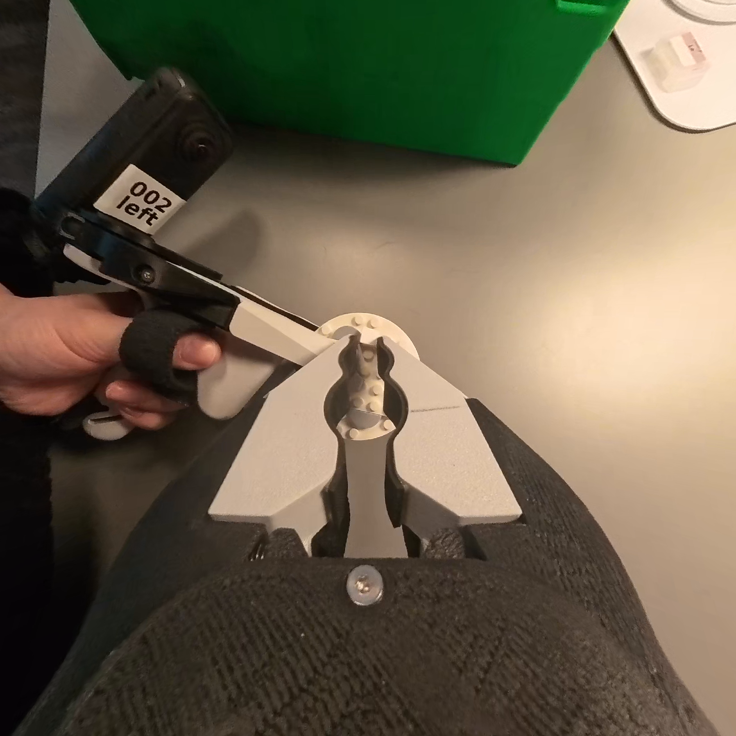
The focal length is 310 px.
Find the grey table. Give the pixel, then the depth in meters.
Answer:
(561, 276), 0.206 meters

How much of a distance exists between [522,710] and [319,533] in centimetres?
16.5

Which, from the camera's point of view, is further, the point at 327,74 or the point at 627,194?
the point at 627,194

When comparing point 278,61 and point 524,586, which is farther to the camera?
point 278,61

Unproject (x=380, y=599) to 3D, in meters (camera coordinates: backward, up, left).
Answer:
(-0.049, -0.036, -0.002)

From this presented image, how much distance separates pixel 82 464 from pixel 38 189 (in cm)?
21.4

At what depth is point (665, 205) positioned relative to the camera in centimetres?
20.9

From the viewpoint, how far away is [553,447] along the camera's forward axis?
18.8 centimetres

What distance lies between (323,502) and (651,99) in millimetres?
335

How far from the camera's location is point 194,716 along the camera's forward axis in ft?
0.126

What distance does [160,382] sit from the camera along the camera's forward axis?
0.135 m

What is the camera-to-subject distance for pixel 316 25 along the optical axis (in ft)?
0.520

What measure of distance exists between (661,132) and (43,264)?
39.1cm

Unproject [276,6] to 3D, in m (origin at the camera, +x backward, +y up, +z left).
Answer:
(-0.153, 0.176, 0.045)

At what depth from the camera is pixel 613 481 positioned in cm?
18.2

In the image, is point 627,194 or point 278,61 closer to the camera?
point 278,61

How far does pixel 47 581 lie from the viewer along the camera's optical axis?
18.8cm

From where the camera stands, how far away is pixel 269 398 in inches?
3.77
